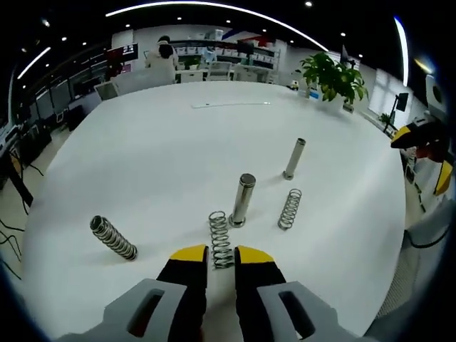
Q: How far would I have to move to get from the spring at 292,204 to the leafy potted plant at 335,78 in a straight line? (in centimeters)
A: 73.1 cm.
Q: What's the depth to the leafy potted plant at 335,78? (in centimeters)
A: 45.0 cm.
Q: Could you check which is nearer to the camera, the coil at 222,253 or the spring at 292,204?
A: The coil.
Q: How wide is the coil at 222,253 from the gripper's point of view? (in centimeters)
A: 1.6 cm.
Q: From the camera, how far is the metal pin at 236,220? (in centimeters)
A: 13.6 cm.
